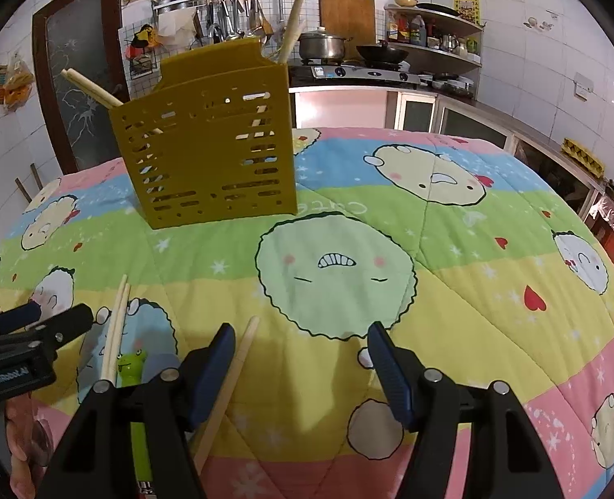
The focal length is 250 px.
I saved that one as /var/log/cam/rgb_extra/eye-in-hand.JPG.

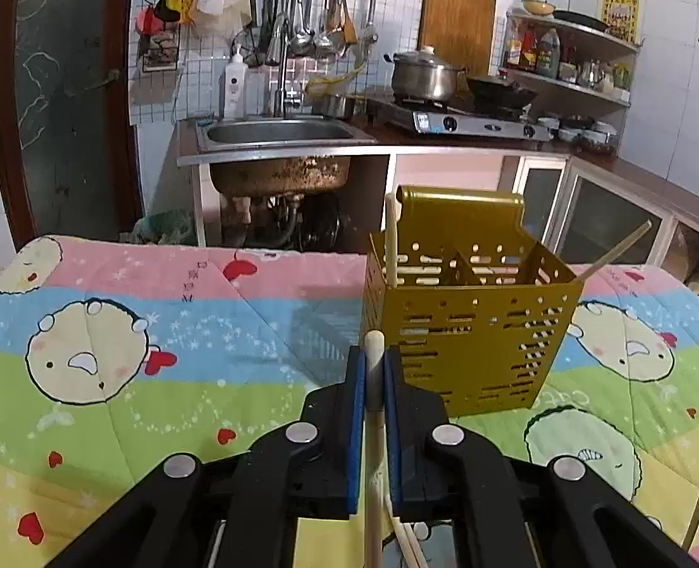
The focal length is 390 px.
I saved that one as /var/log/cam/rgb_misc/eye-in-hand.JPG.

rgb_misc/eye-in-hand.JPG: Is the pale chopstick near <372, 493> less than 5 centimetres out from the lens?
nope

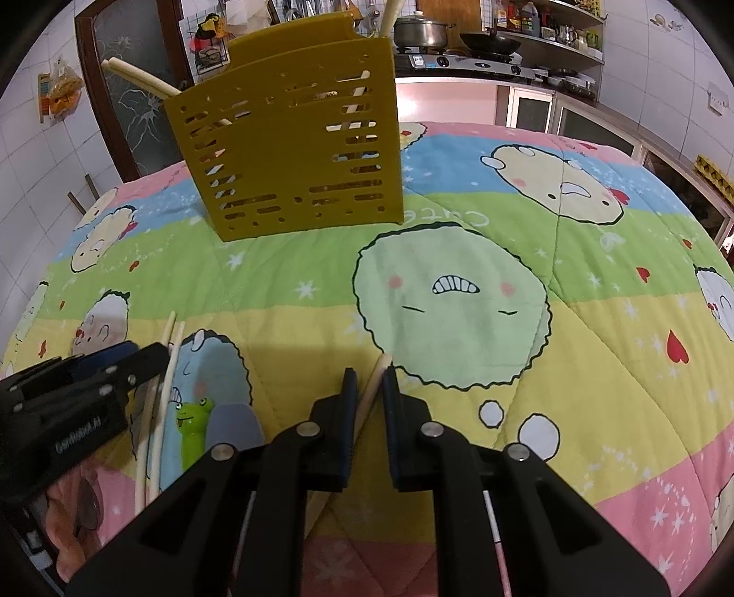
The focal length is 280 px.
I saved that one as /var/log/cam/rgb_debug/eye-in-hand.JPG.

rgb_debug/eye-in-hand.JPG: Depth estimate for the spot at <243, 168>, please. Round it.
about 16 centimetres

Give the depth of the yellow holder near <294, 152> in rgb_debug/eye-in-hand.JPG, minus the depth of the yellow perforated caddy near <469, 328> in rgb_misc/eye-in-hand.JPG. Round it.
-10 centimetres

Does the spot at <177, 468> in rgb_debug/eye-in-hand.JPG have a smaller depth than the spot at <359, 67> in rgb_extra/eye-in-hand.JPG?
yep

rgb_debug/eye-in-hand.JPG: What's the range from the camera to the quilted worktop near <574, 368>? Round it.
about 11 centimetres

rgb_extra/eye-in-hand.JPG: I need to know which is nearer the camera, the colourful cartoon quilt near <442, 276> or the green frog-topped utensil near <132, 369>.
the green frog-topped utensil

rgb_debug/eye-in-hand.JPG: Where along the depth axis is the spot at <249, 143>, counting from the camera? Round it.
about 15 centimetres

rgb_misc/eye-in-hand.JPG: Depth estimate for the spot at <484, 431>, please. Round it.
about 29 centimetres

